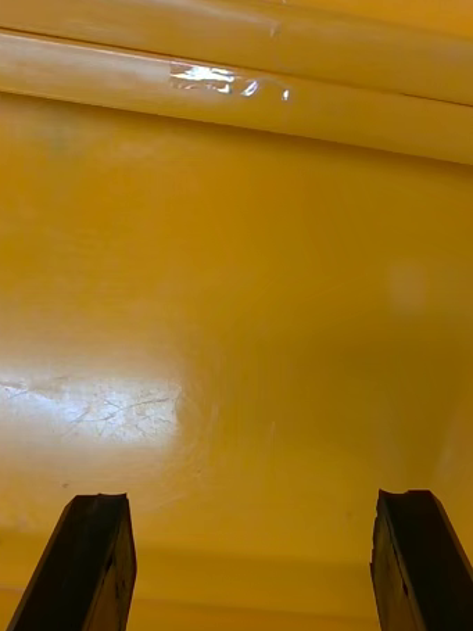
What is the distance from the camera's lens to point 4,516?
0.291 m

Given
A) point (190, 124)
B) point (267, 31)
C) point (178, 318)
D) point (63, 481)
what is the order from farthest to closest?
point (63, 481)
point (178, 318)
point (190, 124)
point (267, 31)

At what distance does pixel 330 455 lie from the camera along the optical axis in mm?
272

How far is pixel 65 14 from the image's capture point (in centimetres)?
13.0

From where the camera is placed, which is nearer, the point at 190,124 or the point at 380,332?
the point at 190,124

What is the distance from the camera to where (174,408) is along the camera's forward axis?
0.260 metres

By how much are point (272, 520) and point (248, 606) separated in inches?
2.54

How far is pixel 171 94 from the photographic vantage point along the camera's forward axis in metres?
0.138

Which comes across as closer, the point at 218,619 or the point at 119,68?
the point at 119,68

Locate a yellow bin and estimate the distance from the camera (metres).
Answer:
(271, 279), 0.229 metres

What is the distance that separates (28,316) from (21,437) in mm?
65

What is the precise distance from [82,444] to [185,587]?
106mm

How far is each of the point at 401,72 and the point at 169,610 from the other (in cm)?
30.1

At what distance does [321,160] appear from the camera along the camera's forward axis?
20.6 cm

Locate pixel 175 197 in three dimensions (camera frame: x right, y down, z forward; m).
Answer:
(-0.024, -0.047, 0.214)

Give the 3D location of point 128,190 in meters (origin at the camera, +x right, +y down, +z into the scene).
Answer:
(-0.043, -0.049, 0.213)

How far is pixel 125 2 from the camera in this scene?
0.128 metres

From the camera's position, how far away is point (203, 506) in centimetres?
28.6
